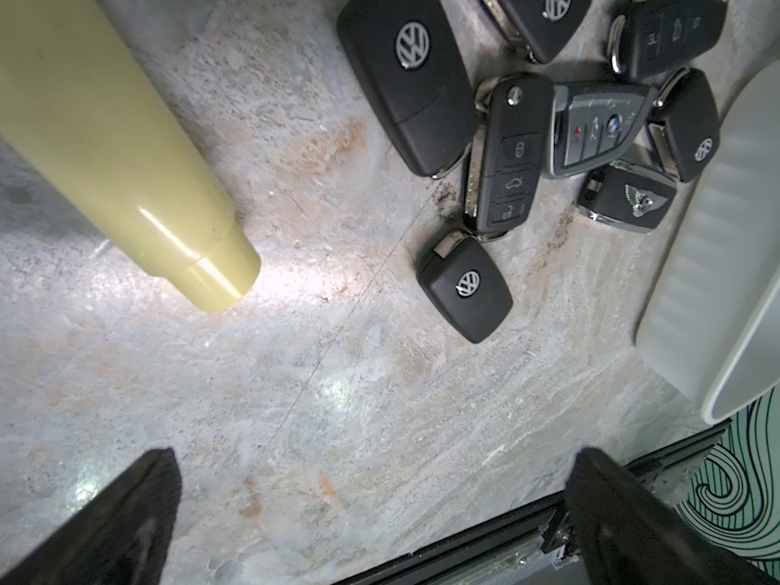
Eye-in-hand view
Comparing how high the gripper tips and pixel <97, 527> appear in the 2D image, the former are higher.
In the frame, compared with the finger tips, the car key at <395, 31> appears higher.
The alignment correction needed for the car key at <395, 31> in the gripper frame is 0.8 cm right and 8.6 cm up.
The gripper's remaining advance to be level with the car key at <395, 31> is 7.2 cm.
